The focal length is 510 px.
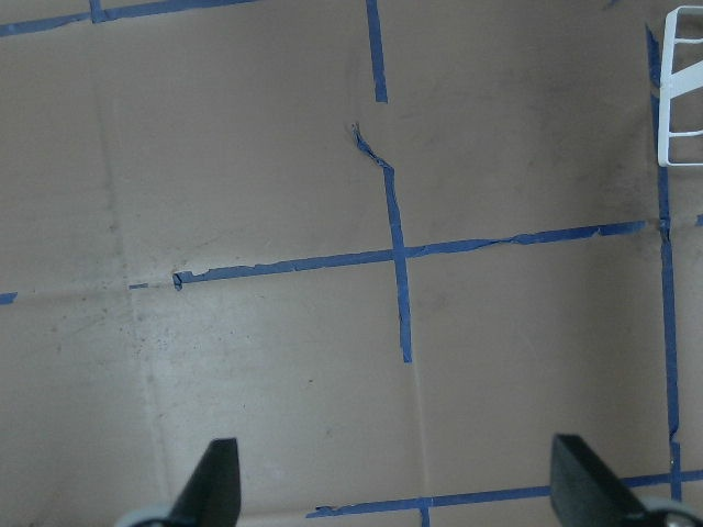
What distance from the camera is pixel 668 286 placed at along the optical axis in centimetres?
45.6

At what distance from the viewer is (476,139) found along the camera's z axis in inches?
17.63

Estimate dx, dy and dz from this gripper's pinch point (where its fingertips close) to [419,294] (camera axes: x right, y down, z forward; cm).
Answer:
(4.5, -2.9, 30.3)

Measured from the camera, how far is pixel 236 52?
0.445 m

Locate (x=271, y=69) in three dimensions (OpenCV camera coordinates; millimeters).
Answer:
(-75, -168, 446)

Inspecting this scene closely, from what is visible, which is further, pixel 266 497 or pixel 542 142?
pixel 266 497

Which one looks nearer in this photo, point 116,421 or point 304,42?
point 304,42

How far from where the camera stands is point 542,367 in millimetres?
466

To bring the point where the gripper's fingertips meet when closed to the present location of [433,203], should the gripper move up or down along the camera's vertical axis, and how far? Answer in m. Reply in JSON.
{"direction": "up", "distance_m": 0.111}

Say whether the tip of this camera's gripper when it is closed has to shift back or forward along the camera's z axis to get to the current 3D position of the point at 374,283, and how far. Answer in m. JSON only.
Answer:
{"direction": "forward", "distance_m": 0.303}

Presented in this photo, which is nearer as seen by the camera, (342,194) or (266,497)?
(342,194)

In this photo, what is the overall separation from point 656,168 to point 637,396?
208 mm

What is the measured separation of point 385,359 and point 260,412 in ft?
0.417

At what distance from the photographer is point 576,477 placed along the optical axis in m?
0.128

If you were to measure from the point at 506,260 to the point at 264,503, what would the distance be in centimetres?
32.4

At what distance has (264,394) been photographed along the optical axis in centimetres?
47.5

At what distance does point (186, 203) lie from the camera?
1.507ft

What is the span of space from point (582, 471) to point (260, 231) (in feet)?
1.224

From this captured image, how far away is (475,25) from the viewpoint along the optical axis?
17.25 inches

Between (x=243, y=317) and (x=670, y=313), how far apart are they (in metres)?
0.389

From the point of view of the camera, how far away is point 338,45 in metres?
0.443

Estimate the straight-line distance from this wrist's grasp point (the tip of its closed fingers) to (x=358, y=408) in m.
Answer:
0.324

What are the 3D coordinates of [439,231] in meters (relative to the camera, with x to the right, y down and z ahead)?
(0.074, -0.026, 0.456)

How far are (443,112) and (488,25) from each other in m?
0.082

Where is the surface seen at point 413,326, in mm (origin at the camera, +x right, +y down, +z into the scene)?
(51, 61, 465)
